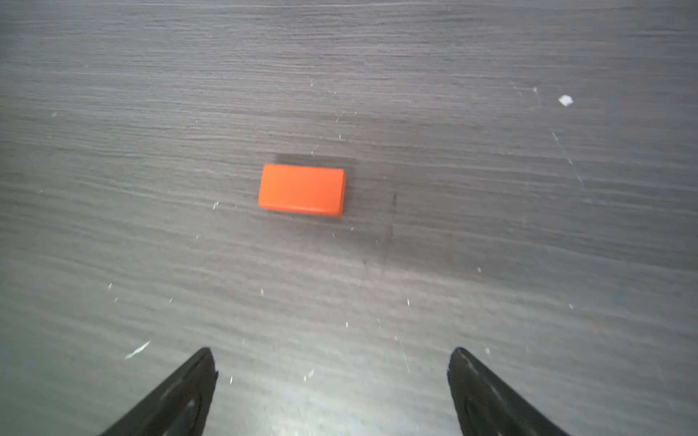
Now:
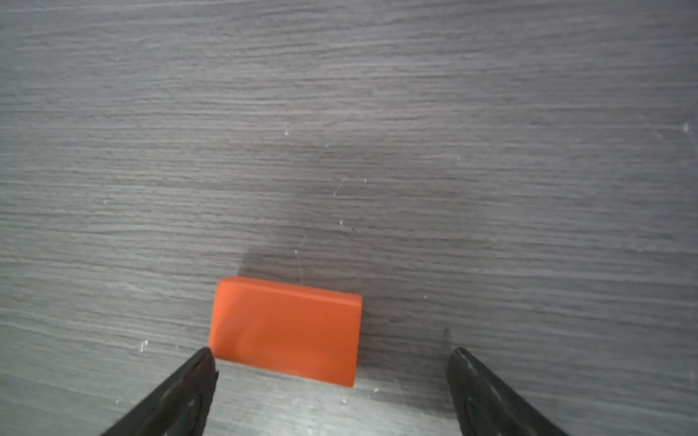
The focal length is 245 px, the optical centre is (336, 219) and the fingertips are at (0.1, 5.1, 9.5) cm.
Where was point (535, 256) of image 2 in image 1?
[448, 157]
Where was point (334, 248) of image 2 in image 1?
[334, 150]
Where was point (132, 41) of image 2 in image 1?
[220, 27]
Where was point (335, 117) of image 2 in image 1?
[341, 76]
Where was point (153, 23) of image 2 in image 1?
[234, 16]
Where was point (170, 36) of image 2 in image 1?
[244, 25]
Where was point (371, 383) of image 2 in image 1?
[349, 225]
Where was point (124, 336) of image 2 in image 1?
[204, 199]
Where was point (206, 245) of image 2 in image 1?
[258, 147]
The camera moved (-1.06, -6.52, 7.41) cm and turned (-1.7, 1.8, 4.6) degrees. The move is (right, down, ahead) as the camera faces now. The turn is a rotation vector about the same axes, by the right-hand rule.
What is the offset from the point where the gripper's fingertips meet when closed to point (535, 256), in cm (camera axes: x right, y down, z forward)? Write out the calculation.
Same point in image 1: (448, 157)
Lens distortion: small
With the camera's turn undone = (448, 157) rotated by (1.7, -1.8, -4.6) degrees = (434, 142)
Shift in y = 142 - 256 = -114 px
Pixels from centre = 142 - 219 = -77 px
Depth = (focal length × move down - pixels from centre × move ahead) / shift = (245 × (-6.52) - (-77) × 7.41) / (-114) = (-1597.4 - (-570.57)) / (-114) = -1026.83 / (-114) = 9.0 cm
Right of the camera = (x - centre x) × depth / focal length = (535 - 336) × 9.0 / 245 = 7.3 cm
Down from the camera = (y - centre y) × depth / focal length = (256 - 219) × 9.0 / 245 = 1.4 cm
Offset = (right, down, depth) - fingertips = (7.3, 1.4, 9.0) - (0.1, 5.1, 9.5) = (7.2, -3.7, -0.5) cm
Between the fingers? no
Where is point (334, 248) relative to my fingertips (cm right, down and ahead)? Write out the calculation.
Same point in image 1: (334, 150)
Lens distortion: small, but non-square pixels can throw off triangulation
Estimated depth ≈ 10.8 cm
Right of the camera = (x - centre x) × depth / focal length = (334 - 336) × 10.8 / 245 = -0.1 cm
Down from the camera = (y - centre y) × depth / focal length = (248 - 219) × 10.8 / 245 = 1.3 cm
Offset = (right, down, depth) - fingertips = (-0.1, 1.3, 10.8) - (0.1, 5.1, 9.5) = (-0.2, -3.8, 1.3) cm
Between the fingers? no
